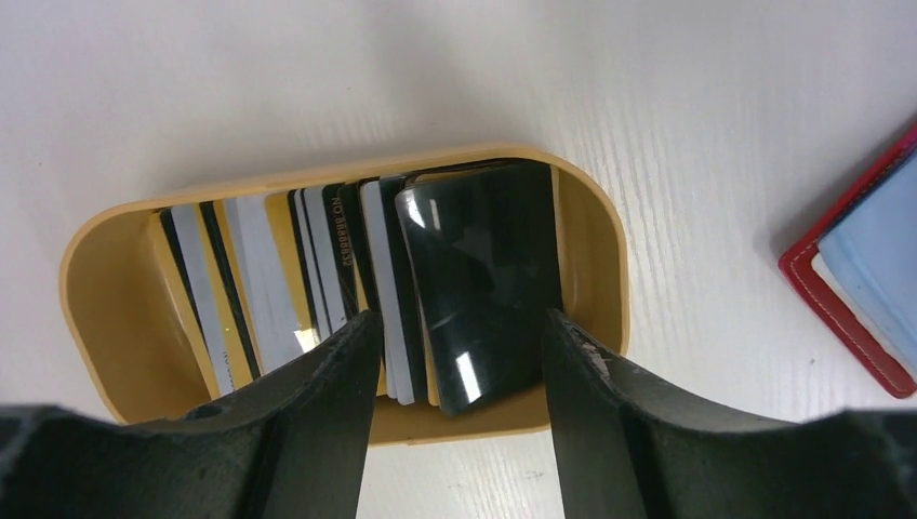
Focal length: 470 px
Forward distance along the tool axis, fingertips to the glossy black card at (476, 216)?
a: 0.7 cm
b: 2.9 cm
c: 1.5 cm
b
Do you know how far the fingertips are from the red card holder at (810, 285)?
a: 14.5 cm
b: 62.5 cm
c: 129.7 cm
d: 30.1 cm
a
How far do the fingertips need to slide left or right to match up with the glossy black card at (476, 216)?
0.6 cm right
